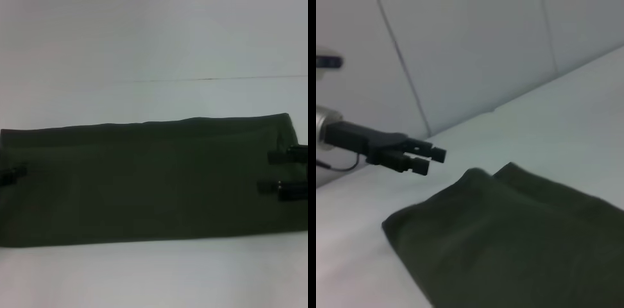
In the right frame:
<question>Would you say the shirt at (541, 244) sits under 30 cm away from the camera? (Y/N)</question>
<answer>N</answer>
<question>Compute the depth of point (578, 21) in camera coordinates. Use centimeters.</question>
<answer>~101.3 cm</answer>
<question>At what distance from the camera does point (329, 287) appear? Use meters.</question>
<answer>~0.490 m</answer>
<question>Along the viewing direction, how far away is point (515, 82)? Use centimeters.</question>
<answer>~98.5 cm</answer>
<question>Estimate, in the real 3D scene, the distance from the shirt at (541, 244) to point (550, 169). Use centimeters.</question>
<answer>~17.8 cm</answer>
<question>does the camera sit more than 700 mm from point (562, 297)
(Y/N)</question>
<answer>N</answer>
